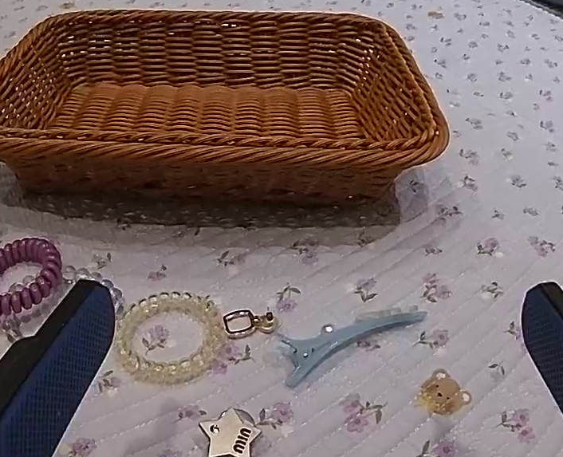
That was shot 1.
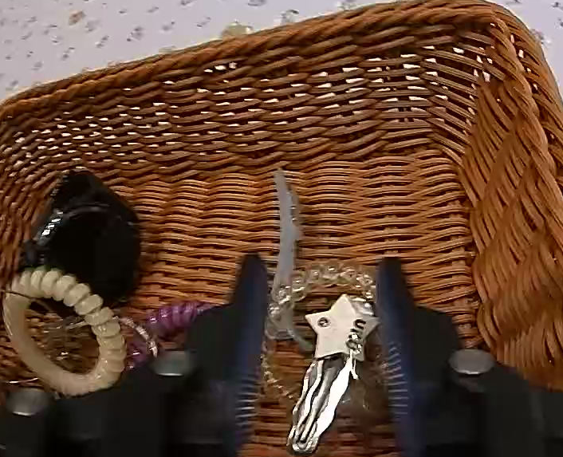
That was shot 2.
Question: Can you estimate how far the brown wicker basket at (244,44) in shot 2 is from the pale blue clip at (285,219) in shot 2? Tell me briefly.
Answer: Close to 3.0 inches.

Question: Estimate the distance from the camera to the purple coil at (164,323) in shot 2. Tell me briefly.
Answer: Looks like 7.1 inches.

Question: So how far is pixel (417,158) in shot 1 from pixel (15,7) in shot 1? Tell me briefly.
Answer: My estimate is 21.9 inches.

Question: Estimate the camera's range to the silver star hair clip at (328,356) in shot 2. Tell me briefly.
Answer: Close to 6.1 inches.

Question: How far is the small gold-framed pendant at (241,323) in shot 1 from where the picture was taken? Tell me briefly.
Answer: It's about 9.2 inches away.

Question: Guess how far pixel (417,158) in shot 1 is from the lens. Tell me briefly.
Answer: 9.4 inches from the camera.

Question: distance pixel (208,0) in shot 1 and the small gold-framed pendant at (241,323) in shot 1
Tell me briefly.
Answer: 17.9 inches

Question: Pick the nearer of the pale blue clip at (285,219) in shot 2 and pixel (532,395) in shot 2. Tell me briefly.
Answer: Pixel (532,395) in shot 2 is closer.

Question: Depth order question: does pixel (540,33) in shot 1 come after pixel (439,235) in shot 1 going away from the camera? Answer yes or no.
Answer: Yes

